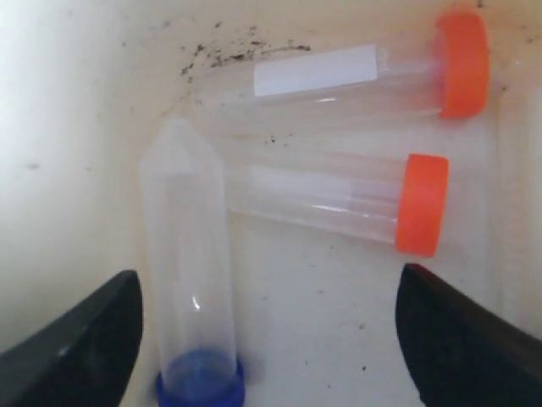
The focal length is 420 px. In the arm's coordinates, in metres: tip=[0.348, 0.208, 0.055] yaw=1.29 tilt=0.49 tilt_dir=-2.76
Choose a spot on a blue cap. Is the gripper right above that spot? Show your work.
Blue cap: pixel (201, 390)
Going straight down, the gripper lands at: (308, 265)
Error right in the image: about -0.037 m
Error up in the image: about -0.047 m
Image right, in the arm's axes = (cos(yaw), sin(yaw)) = (cos(1.29), sin(1.29)) = (0.277, 0.961)
Image up, in the arm's axes = (-sin(yaw), cos(yaw)) = (-0.961, 0.277)
Move = error right * image right + error up * image up = -0.037 * (0.277, 0.961) + (-0.047) * (-0.961, 0.277) = (0.035, -0.049) m
New position = tip + move = (0.348, 0.208) + (0.035, -0.049) = (0.383, 0.159) m
Length of the move = sqrt(0.035^2 + (-0.049)^2) = 0.060 m
Lined up (within 0.02 m)? 0.060 >= 0.02, so no
